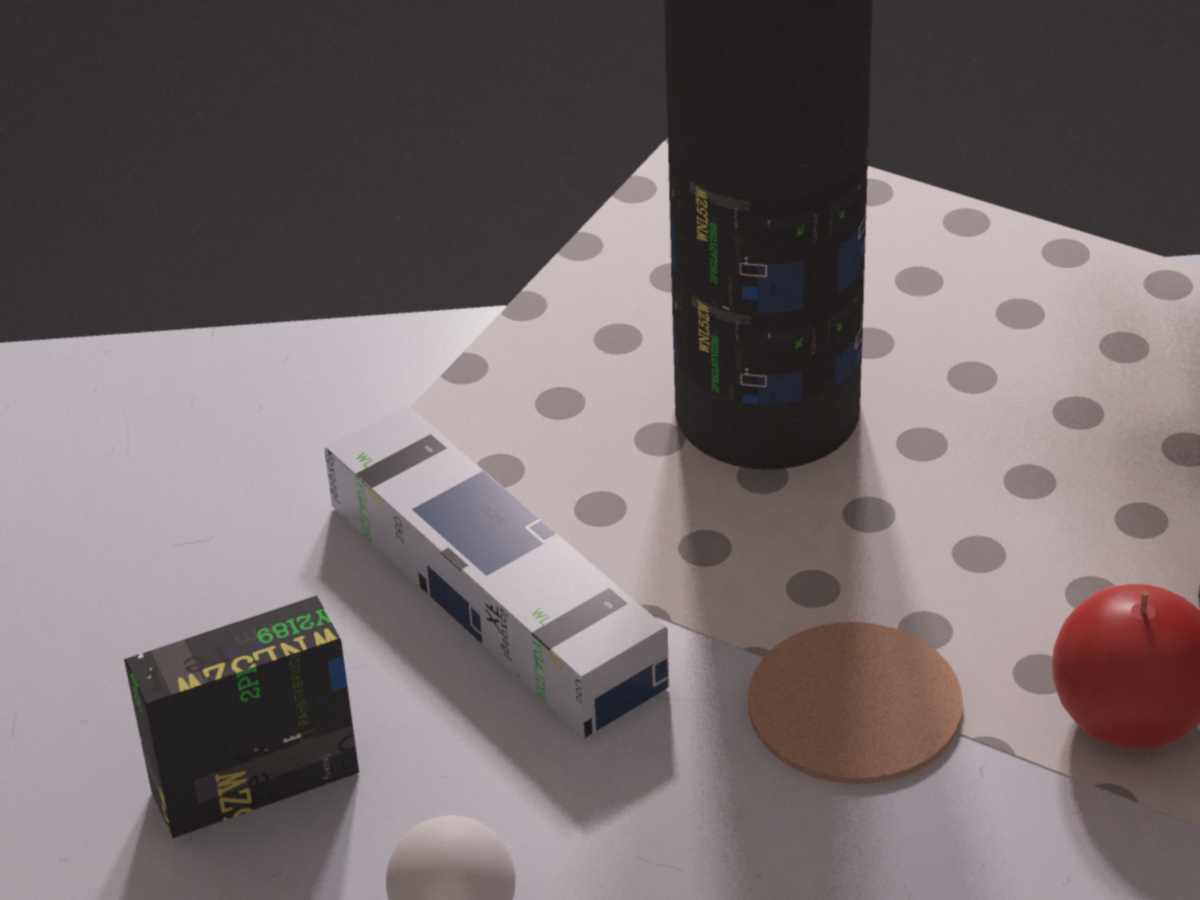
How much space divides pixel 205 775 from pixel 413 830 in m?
0.099

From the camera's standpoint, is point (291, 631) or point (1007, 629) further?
point (1007, 629)

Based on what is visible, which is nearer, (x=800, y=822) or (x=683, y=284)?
(x=800, y=822)

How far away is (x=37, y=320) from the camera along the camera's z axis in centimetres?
289.1

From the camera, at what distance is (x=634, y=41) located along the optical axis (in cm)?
322.2

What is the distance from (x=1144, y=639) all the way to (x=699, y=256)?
0.862 feet

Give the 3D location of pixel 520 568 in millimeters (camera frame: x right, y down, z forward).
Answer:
(-34, 51, 1253)

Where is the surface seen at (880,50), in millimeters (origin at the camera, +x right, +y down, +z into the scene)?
(307, -438, 3191)

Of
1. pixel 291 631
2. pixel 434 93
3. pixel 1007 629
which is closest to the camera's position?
pixel 291 631

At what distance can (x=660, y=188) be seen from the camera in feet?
4.975

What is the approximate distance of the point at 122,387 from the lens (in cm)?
141.3

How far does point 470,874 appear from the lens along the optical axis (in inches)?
43.98

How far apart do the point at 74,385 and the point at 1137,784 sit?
1.805ft

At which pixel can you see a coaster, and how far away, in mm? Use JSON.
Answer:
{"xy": [855, 703], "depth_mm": 1232}

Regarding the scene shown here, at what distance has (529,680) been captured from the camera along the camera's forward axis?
4.089 feet

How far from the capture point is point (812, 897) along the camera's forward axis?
116.0 cm

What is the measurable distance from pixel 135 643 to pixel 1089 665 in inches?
16.34

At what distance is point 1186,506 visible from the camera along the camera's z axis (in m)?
1.321
